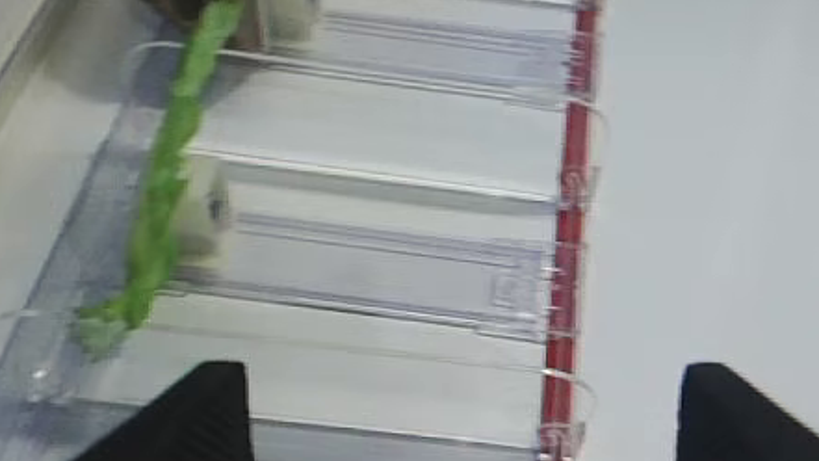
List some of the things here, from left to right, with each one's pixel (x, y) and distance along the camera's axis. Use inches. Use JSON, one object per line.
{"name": "green plastic strip", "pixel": [153, 246], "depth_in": 9.3}
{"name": "white cylinder", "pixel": [203, 214], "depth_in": 11.6}

